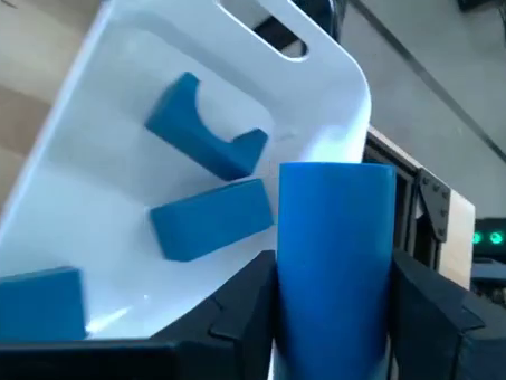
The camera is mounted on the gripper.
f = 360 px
How wide is the blue block located at (206,221), for grasping purposes, in mm? Leave out the unit.
Answer:
30
Estimate depth: the blue block located at (206,221). In mm, please. Leave out the unit.
Answer:
191
Can you estimate how long the blue block located at (206,221) is, in mm? Leave out the unit.
Answer:
65
